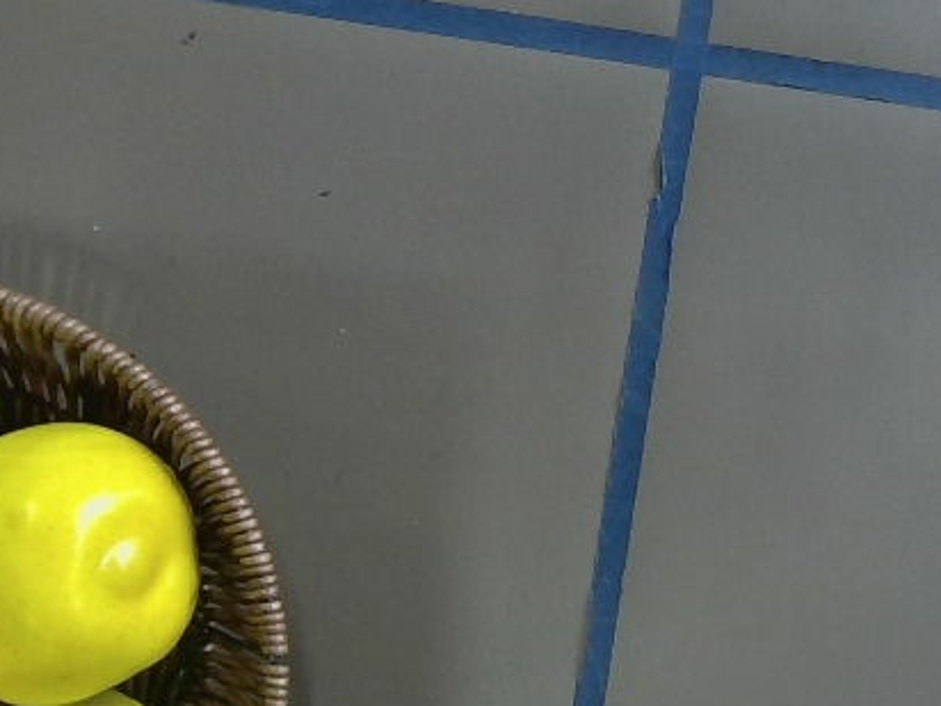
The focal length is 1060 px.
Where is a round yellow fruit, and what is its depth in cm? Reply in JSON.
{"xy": [53, 563], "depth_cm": 27.5}
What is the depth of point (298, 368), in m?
0.347
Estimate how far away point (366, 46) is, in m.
0.340
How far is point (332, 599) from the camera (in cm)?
35.3
